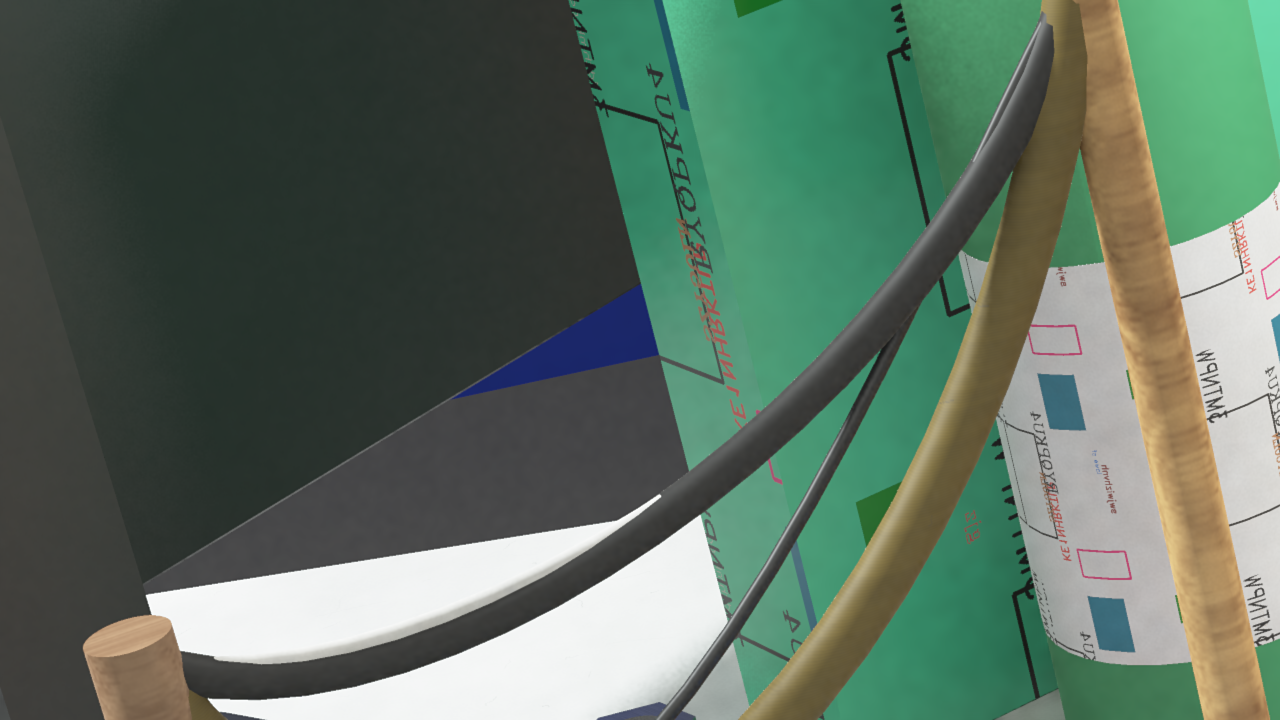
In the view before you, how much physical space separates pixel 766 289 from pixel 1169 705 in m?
0.155

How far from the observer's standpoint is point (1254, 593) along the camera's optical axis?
3.852ft

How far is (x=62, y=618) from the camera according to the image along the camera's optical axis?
1.217 meters

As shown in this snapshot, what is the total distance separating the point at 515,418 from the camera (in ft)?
11.764

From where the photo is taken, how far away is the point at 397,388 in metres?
1.339

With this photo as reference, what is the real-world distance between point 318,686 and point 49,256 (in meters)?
0.382

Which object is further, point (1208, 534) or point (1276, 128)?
point (1276, 128)

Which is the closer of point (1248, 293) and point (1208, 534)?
point (1208, 534)

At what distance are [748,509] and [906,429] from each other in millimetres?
50

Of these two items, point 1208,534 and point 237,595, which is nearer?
point 1208,534

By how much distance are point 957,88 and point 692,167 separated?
8.6cm

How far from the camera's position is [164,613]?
149.9 cm

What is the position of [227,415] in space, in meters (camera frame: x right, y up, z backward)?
(-0.120, -0.016, -1.291)

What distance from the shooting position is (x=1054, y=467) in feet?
3.854

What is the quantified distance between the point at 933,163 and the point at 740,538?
12.1cm

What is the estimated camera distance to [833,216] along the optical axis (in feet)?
3.968

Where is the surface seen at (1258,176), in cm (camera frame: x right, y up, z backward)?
(16.0, 4.7, -115.3)

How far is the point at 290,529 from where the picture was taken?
347.5 centimetres

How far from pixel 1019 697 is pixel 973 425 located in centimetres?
37.6

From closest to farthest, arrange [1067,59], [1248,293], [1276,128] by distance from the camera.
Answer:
[1067,59]
[1248,293]
[1276,128]

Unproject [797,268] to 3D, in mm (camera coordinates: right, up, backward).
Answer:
(43, 25, -1207)

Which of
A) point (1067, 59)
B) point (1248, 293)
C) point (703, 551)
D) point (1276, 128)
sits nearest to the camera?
point (1067, 59)

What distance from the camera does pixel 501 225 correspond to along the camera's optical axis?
1.367 metres
